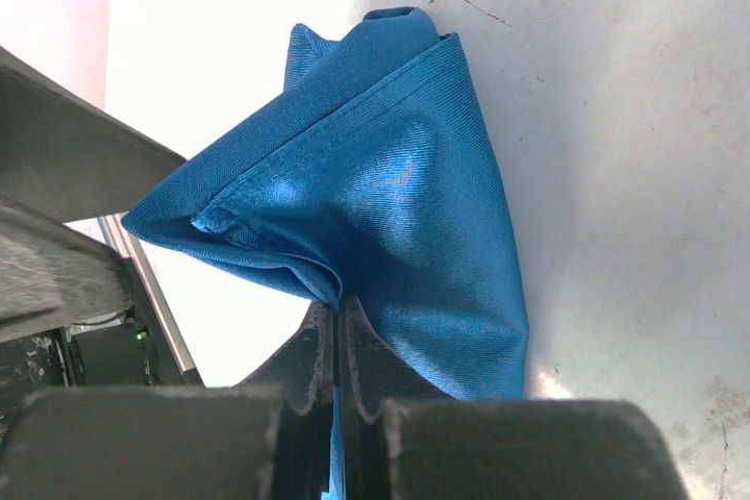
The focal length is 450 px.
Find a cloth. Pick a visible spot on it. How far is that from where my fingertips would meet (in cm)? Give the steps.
Where the fingertips would meet: pixel (336, 301), depth ≈ 14.9 cm
Cloth: pixel (342, 198), depth ≈ 12.4 cm
Forward = object depth - fingertip depth = 12.4 - 14.9 = -2.5 cm
Right of the fingertips ≈ 0.2 cm
Down from the fingertips ≈ -3.1 cm
Distance = √(forward² + right² + down²) = √((-2.5)² + 0.2² + (-3.1)²) = 4.0 cm
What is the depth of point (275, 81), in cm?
22.2
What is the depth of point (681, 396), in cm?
10.6
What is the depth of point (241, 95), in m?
0.25
